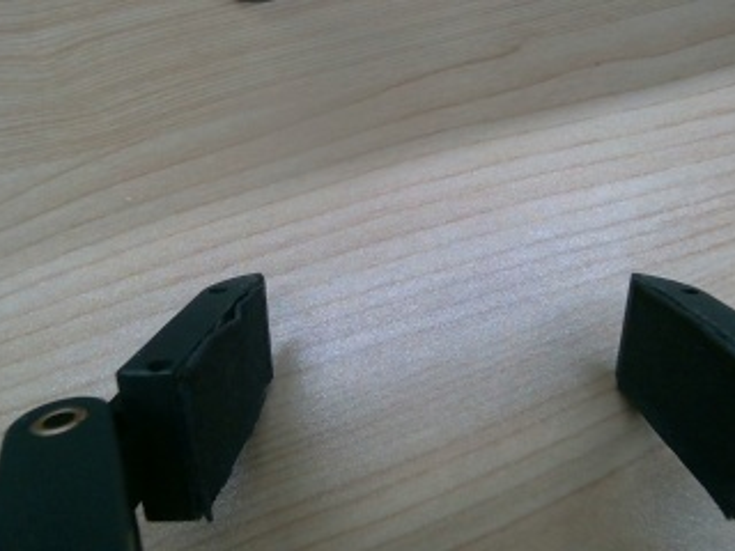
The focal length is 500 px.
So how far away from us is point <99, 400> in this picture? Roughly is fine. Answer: Roughly 7 cm from the viewpoint.
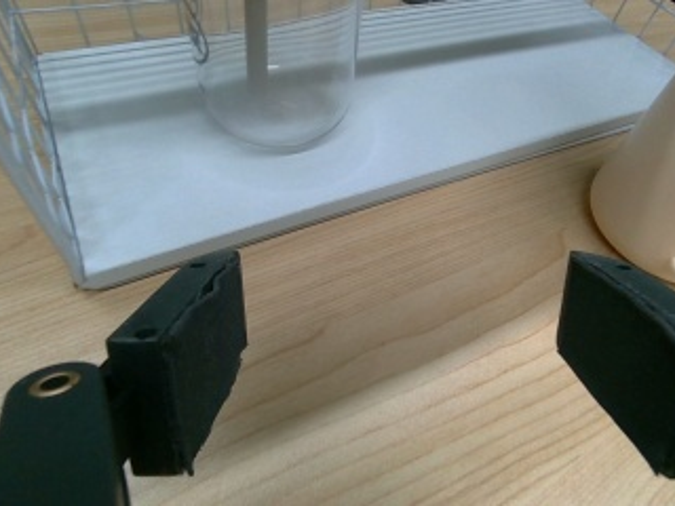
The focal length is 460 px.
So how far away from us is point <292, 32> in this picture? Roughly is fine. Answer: Roughly 17 cm from the viewpoint.
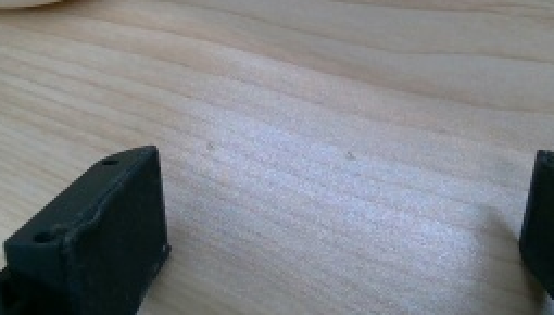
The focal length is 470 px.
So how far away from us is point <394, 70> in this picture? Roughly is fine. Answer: Roughly 12 cm from the viewpoint.
